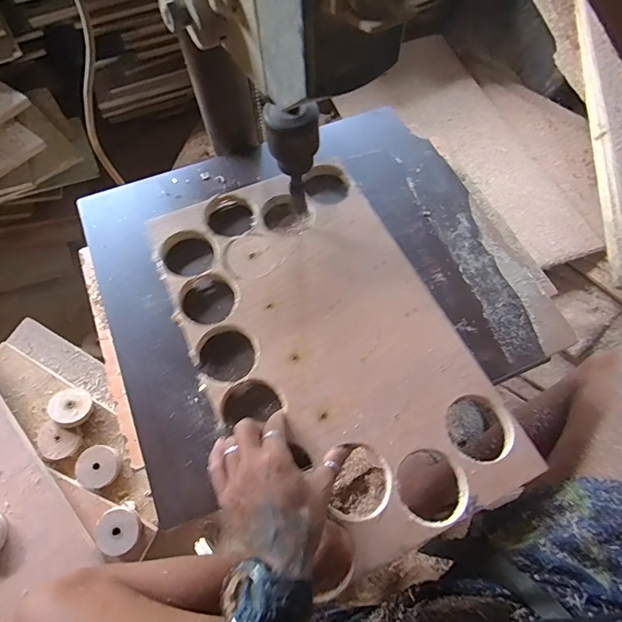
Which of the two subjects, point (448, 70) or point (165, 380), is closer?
point (165, 380)

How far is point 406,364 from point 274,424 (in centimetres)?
15.5

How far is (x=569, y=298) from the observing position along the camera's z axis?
2.807 ft

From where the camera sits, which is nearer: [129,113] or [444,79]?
[444,79]

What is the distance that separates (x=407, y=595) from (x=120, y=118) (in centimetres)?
136.1

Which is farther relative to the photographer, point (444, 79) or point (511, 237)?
point (444, 79)

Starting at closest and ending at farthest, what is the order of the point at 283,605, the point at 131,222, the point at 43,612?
1. the point at 283,605
2. the point at 43,612
3. the point at 131,222

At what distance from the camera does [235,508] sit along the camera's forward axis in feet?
1.18

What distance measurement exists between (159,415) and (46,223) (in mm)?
863

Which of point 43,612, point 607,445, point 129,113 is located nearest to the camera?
point 43,612

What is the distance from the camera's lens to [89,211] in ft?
1.86

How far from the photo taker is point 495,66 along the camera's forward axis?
1212 mm

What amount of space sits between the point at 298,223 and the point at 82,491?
53.0 cm

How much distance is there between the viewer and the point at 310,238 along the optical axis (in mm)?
526

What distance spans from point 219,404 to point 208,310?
0.363 feet

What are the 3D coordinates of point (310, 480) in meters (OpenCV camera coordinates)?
(0.000, 0.149, 0.380)

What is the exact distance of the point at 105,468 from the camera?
2.226ft

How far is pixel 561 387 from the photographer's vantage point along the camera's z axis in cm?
60.4

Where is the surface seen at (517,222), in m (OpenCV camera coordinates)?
(0.425, -0.182, 0.889)

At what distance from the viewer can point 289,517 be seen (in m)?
0.35

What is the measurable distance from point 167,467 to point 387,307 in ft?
0.94

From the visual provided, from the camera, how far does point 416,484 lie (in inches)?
27.87

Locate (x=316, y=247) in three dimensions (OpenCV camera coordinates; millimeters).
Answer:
(7, -76, 521)
